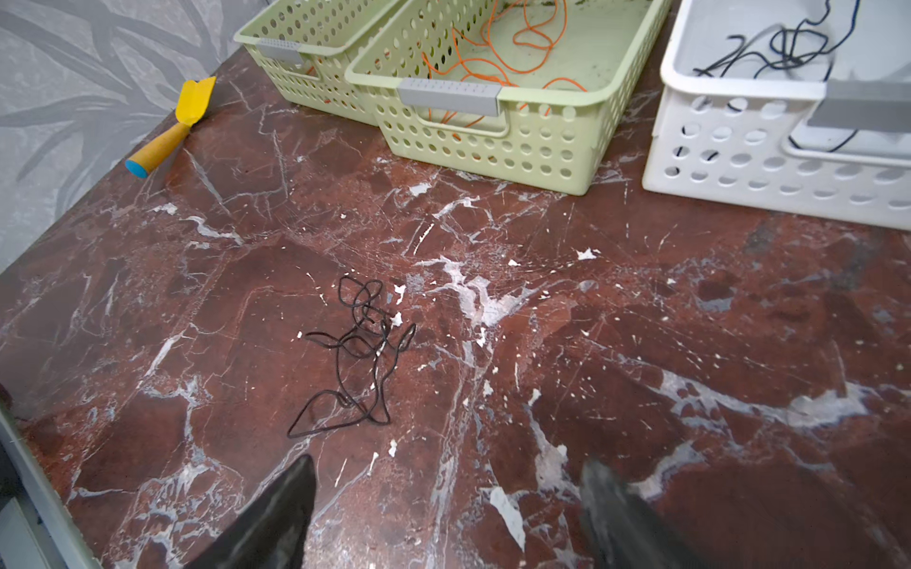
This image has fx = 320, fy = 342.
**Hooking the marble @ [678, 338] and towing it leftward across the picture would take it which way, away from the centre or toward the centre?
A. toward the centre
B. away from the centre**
A

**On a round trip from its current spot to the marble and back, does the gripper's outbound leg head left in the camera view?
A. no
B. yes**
A

